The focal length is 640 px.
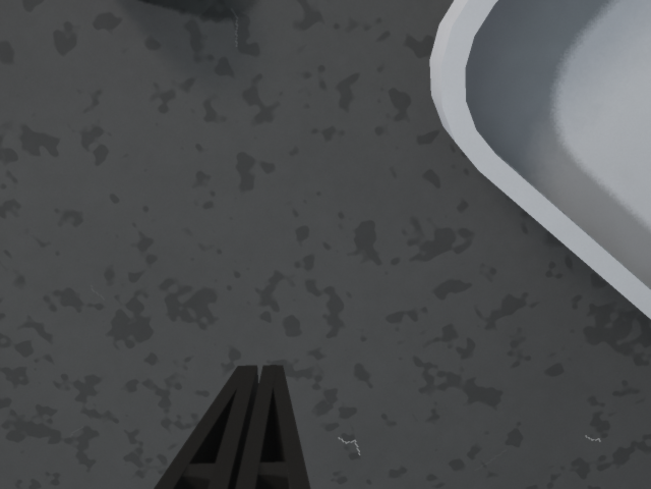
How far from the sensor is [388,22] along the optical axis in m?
0.198

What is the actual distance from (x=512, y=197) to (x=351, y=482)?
13.8cm

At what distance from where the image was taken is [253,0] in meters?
0.197

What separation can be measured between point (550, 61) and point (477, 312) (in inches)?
3.47

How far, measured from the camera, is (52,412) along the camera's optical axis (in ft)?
0.829

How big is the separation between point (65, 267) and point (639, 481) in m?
0.234

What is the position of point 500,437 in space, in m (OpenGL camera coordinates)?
(0.068, -0.075, -0.247)

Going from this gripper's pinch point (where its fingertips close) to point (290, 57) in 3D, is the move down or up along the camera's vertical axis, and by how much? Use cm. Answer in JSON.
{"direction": "up", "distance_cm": 8.8}

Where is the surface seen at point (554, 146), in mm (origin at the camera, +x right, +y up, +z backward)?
(74, 32, -205)

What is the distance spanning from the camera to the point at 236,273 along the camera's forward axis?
0.751ft

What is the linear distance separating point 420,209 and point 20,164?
0.451ft

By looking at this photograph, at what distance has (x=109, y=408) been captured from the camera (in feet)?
0.823

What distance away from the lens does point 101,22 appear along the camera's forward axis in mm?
202

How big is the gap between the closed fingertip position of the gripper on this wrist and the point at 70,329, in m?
0.156

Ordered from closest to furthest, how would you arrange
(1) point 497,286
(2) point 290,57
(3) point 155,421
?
(2) point 290,57 < (1) point 497,286 < (3) point 155,421

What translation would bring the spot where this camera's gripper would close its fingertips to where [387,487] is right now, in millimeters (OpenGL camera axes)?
(35, -69, -149)

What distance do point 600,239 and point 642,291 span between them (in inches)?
1.05

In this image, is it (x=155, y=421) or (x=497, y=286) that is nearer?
(x=497, y=286)

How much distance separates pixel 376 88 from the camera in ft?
0.672

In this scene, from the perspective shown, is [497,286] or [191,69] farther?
[497,286]

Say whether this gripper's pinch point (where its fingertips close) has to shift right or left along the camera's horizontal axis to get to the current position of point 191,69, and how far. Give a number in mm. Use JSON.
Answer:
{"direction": "left", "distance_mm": 32}

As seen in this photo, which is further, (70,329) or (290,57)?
(70,329)

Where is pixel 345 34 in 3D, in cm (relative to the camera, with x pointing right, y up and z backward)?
(0.6, 6.6, -20.0)

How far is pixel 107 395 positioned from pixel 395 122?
15.1 centimetres

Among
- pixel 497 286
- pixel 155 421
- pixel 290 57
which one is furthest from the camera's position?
pixel 155 421

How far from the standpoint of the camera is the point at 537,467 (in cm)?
25.1

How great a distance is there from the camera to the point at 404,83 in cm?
20.4
